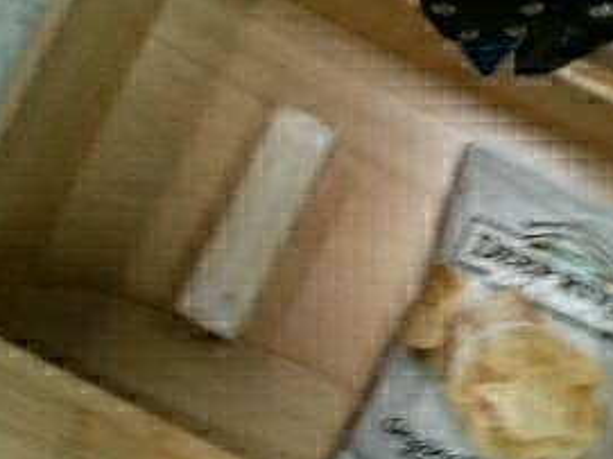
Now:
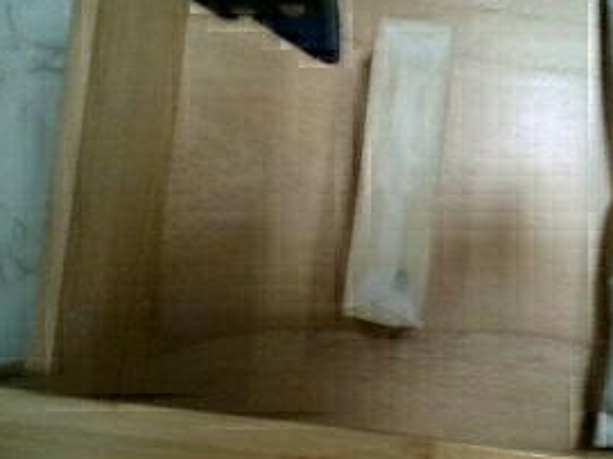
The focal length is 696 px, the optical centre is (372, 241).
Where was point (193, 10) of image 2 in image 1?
[156, 31]
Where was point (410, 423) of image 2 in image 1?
[204, 406]
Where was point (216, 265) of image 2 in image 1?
[101, 234]
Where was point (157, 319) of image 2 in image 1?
[40, 258]
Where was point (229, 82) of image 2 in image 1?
[165, 97]
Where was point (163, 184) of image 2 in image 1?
[83, 157]
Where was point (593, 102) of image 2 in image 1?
[432, 219]
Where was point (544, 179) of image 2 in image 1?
[373, 262]
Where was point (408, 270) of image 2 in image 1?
[237, 295]
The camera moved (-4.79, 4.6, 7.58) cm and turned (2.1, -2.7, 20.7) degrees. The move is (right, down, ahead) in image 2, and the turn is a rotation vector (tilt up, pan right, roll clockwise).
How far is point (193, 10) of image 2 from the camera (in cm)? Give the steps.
Match in image 1: (156, 31)
Lens distortion: small
With the camera's turn undone = (156, 31) rotated by (-2.1, 2.7, -20.7) degrees = (138, 143)
Disparity in y = 143 - 10 = 133 px
Pixels from centre = 143 - 241 = -98 px
Depth = (focal length · move down - pixels from centre · move ahead) / disparity = (696 · 4.6 - (-98) · 7.58) / 133 = (3201.6 - (-742.84)) / 133 = 3944.44 / 133 = 29.7 cm
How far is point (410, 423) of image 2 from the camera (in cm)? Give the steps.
Match in image 1: (204, 406)
Lens distortion: small
With the camera's turn undone = (204, 406) rotated by (-2.1, 2.7, -20.7) degrees = (310, 474)
Disparity in x = 310 - 410 = -100 px
Pixels from centre = 310 - 372 = -62 px
Depth = (focal length · move right - pixels from centre · move ahead) / disparity = (696 · (-4.79) - (-62) · 7.58) / (-100) = (-3333.84 - (-469.96)) / (-100) = -2863.88 / (-100) = 28.6 cm
